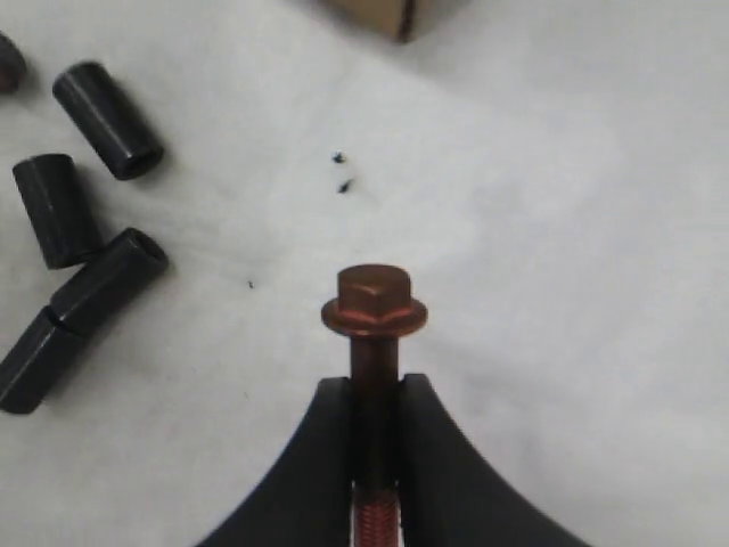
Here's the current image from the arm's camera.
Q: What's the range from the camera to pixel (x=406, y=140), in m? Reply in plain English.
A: Around 0.134 m.
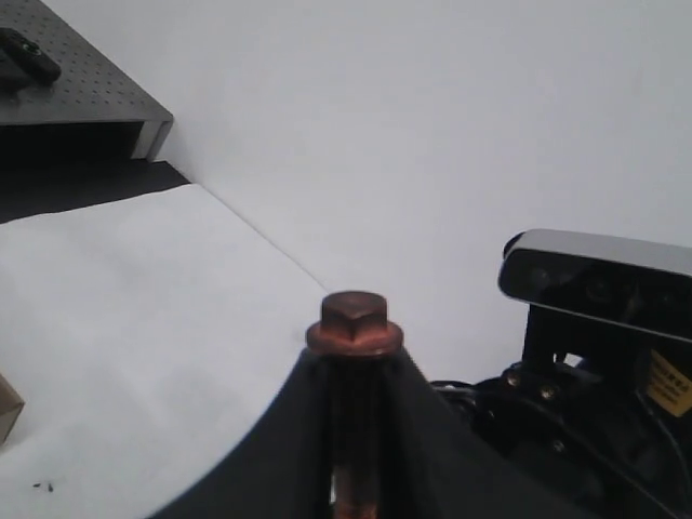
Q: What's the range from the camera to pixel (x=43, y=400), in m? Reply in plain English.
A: Around 0.441 m.
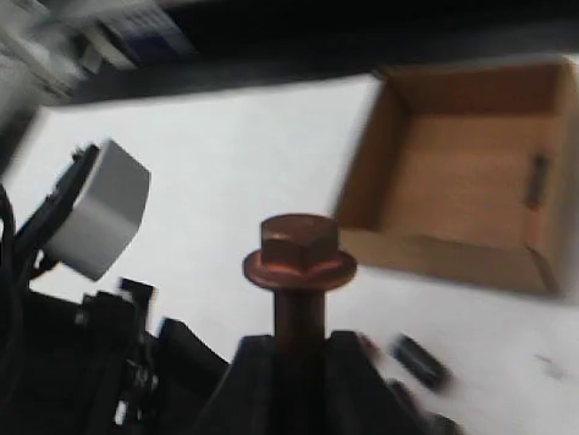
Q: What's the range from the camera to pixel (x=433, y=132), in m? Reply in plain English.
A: Around 0.505 m.
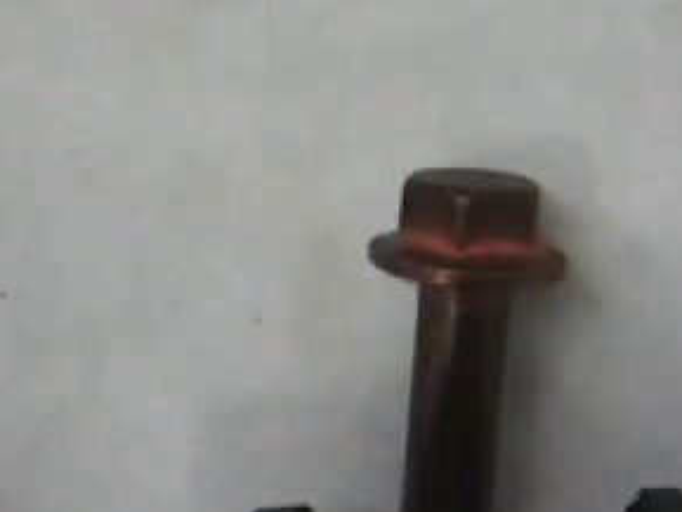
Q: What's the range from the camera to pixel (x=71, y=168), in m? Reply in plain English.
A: Around 0.141 m.
